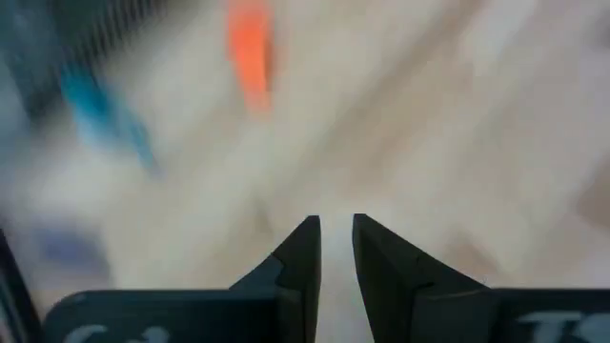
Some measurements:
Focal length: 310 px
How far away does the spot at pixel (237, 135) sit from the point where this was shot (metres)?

0.362 m

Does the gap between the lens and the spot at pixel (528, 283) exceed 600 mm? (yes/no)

No

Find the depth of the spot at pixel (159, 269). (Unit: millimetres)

338 mm

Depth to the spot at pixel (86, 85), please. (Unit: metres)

0.376 m

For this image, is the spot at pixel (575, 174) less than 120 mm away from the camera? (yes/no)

No

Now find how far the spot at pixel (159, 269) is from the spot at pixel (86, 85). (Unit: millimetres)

244 mm

